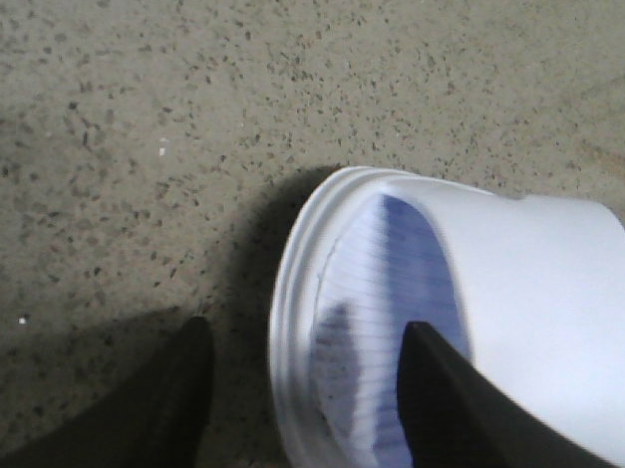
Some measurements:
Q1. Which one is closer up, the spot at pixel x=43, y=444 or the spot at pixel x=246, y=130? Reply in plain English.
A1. Going with the spot at pixel x=43, y=444.

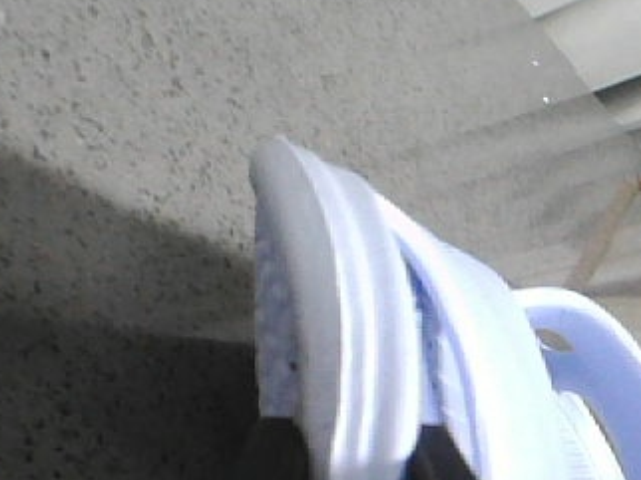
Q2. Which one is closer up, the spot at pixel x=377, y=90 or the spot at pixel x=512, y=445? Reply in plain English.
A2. Going with the spot at pixel x=512, y=445.

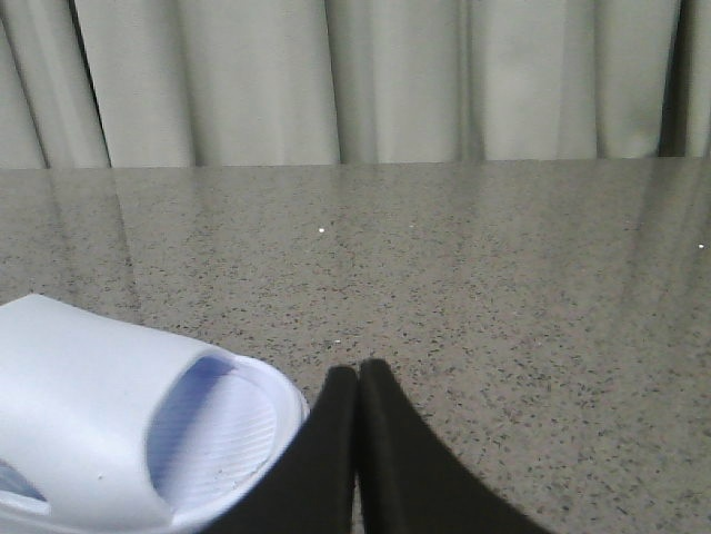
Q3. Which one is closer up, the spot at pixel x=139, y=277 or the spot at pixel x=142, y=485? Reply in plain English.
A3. Going with the spot at pixel x=142, y=485.

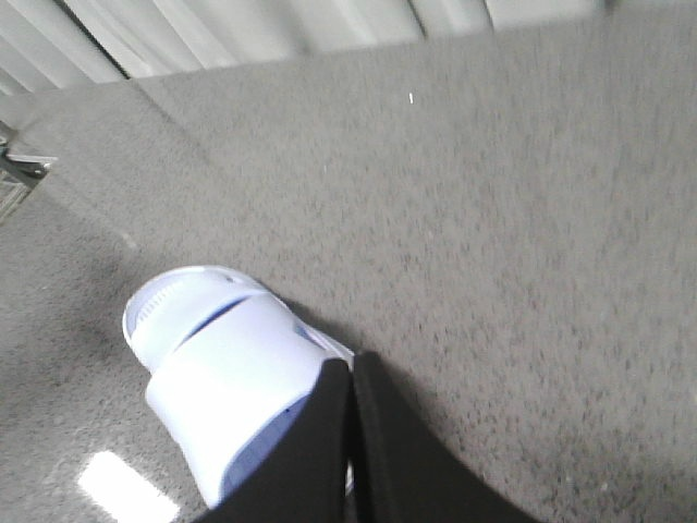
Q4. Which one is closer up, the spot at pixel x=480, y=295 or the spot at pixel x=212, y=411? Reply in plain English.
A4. Going with the spot at pixel x=212, y=411.

